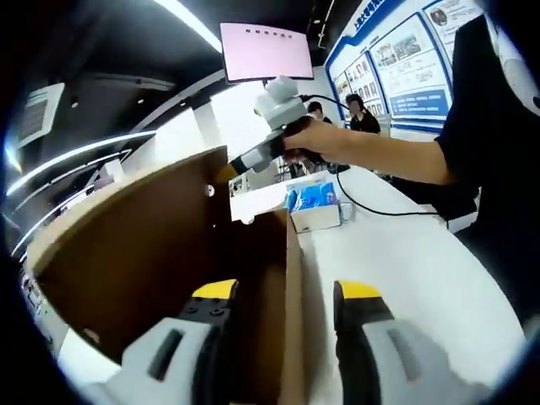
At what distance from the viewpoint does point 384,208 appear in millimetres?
362

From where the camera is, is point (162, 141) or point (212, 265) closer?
point (212, 265)

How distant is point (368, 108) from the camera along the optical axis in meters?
2.293

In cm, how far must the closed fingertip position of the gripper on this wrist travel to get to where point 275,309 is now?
14.3

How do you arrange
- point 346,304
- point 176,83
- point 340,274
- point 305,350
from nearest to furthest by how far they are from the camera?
1. point 346,304
2. point 305,350
3. point 340,274
4. point 176,83

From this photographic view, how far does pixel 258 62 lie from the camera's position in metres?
0.657

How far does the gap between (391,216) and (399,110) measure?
78.46 inches

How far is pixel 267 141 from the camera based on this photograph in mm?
235

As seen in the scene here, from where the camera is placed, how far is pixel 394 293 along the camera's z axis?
183mm

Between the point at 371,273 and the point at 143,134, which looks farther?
the point at 143,134

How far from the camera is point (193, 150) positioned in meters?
4.111

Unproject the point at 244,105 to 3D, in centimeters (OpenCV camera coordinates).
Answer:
(-87.7, -232.8, 363.9)

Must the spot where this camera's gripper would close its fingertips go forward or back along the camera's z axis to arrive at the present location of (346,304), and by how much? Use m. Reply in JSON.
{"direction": "back", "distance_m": 0.047}

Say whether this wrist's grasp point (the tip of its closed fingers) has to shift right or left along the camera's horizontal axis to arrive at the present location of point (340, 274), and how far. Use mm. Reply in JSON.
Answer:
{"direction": "right", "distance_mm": 94}

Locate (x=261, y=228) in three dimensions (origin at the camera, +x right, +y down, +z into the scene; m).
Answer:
(-0.036, 0.042, 0.320)

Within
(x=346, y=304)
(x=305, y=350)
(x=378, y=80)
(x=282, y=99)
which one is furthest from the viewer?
(x=378, y=80)

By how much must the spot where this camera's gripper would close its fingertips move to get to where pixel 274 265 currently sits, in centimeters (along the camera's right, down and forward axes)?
(-1.1, 6.1, 19.2)

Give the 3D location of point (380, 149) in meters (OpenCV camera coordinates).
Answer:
(0.148, -0.082, 0.229)

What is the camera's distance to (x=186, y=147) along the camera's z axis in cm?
407.9

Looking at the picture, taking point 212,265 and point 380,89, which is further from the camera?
point 380,89

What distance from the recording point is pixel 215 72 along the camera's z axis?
2845 mm

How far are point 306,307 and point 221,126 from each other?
4420 millimetres

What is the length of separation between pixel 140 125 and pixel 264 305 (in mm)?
5091

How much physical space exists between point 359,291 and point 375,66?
2.552 m

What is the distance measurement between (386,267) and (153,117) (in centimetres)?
515.4

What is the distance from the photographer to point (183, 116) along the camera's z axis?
3772 millimetres

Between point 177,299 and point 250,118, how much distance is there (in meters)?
4.183
